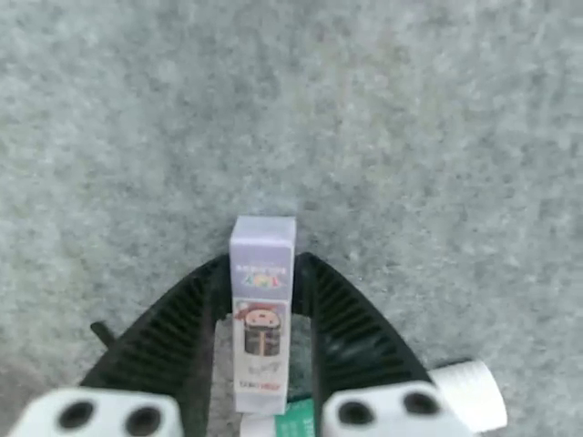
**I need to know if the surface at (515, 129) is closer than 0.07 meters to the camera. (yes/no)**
No.

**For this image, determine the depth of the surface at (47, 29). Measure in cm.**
It's about 9 centimeters away.

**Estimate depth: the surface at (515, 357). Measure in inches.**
The camera is 5 inches from the surface at (515, 357).

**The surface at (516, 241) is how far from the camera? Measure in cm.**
Roughly 11 centimeters from the viewpoint.

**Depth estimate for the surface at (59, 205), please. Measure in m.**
It's 0.11 meters away.

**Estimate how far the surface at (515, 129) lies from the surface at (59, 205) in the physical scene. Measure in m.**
Close to 0.12 meters.

